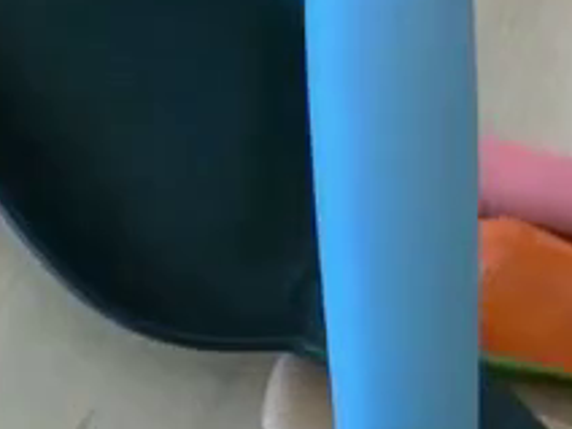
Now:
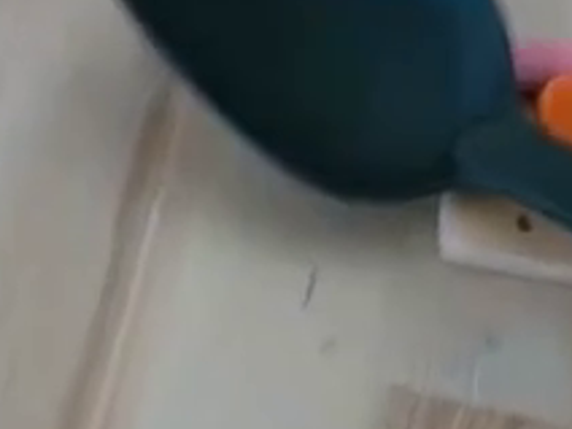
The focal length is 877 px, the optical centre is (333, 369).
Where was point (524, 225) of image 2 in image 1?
hidden
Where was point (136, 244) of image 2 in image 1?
out of view
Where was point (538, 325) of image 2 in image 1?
out of view
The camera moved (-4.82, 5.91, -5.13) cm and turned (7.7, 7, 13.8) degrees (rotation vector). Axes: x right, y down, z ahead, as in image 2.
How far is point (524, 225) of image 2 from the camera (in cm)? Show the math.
In image 1: hidden, so can't triangulate
Depth ~ 19.9 cm
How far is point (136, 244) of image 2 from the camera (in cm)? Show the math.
In image 1: out of view, so can't triangulate
Depth ~ 18.5 cm
